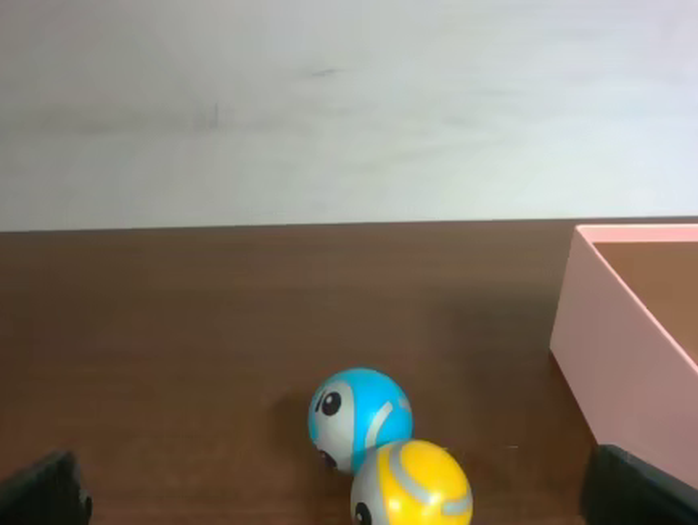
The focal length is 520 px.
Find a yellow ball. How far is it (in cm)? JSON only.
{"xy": [410, 503], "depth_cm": 22.9}
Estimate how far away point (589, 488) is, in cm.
9.4
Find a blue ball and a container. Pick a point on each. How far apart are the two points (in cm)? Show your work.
Blue ball: pixel (359, 417), depth ≈ 27.6 cm
Container: pixel (644, 350), depth ≈ 26.5 cm
Gap in the image plane ≈ 15.0 cm
Depth gap = 27.6 - 26.5 = 1.1 cm
Total distance = √(gap in the image plane² + depth gap²) = √(15.0² + 1.1²) = 15.0 cm
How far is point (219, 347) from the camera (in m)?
0.420
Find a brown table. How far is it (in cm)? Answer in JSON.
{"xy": [145, 348], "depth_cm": 42.1}
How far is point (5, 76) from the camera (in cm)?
55.4
